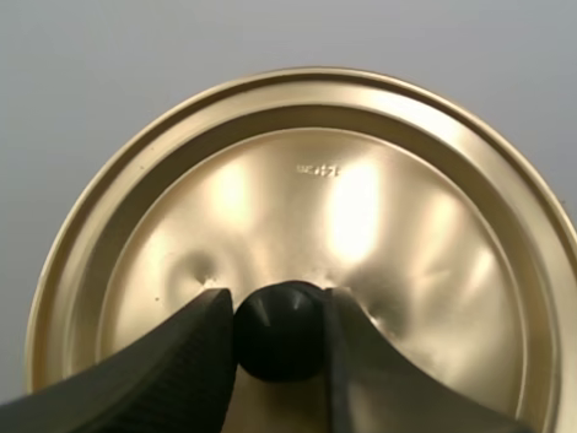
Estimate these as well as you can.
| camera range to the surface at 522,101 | 37.5cm |
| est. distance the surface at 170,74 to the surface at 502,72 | 27.9cm |
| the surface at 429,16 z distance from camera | 36.9cm |
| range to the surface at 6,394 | 53.1cm |
